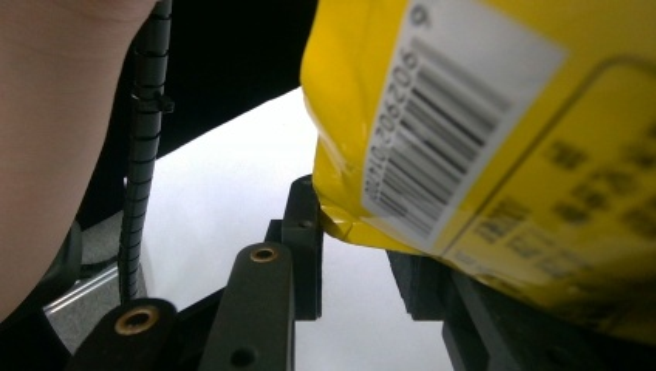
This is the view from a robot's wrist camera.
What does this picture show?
A close-up view of a black robotic gripper over a white surface, with a shiny yellow package at the right and part of someone's bare skin at the left.
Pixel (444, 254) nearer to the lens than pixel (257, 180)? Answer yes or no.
yes
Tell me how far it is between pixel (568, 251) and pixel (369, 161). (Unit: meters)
0.040 m
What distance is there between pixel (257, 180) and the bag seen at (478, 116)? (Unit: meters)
0.274 m
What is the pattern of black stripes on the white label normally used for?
Scanning to identify a product
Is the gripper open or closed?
The gripper is open, with a gap between its fingers.
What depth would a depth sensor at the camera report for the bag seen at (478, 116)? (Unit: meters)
0.052 m
